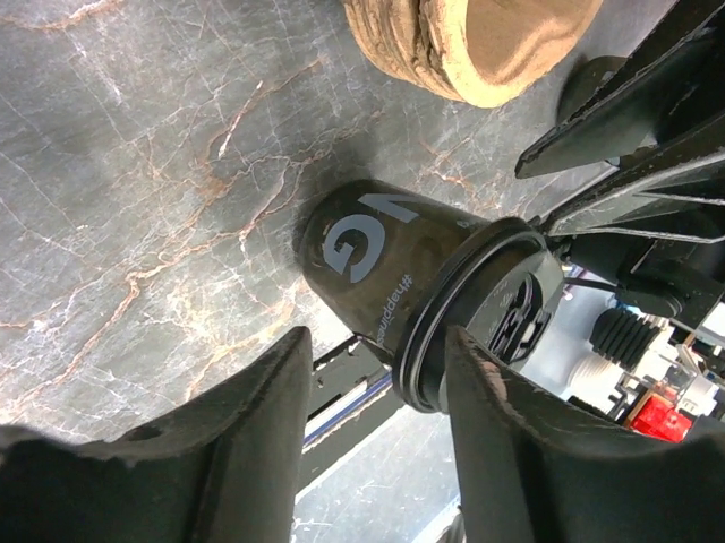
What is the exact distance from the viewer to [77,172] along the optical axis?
160 millimetres

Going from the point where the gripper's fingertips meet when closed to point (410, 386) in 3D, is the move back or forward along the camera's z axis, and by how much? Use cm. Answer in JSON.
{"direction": "forward", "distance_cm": 3.4}

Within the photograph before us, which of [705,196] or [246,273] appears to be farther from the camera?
[246,273]

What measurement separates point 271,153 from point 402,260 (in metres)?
0.072

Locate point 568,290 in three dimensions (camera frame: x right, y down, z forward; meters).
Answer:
(0.253, 0.023, 0.591)

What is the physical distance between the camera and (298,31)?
0.615ft

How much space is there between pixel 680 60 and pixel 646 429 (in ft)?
10.738

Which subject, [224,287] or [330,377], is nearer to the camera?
[224,287]

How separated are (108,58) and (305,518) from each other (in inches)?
14.06

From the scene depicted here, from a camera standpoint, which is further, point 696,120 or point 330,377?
point 330,377

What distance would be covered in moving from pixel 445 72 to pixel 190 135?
95 mm

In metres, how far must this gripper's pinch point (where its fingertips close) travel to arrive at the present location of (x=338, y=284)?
0.072

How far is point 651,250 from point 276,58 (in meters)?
0.373

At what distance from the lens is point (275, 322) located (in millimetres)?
261

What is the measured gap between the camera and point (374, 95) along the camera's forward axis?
23.0cm

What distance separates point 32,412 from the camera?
190mm

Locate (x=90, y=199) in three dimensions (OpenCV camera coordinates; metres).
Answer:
(-0.091, -0.024, 0.167)

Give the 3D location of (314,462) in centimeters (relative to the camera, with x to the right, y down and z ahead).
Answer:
(-3.4, 13.7, 35.3)

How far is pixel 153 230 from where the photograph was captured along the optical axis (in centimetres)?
18.7

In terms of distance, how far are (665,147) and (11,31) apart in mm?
211

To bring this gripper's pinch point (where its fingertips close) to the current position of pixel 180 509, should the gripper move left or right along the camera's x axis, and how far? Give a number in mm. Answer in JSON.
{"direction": "left", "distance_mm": 24}

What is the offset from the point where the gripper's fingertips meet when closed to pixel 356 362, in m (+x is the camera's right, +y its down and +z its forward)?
(-0.008, 0.043, 0.185)

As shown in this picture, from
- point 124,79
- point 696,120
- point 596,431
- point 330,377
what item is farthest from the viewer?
point 330,377

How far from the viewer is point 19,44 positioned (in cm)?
13.5

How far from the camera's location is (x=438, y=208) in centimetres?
20.4

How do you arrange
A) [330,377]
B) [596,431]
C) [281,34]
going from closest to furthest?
[596,431] → [281,34] → [330,377]

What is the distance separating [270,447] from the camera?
93 mm
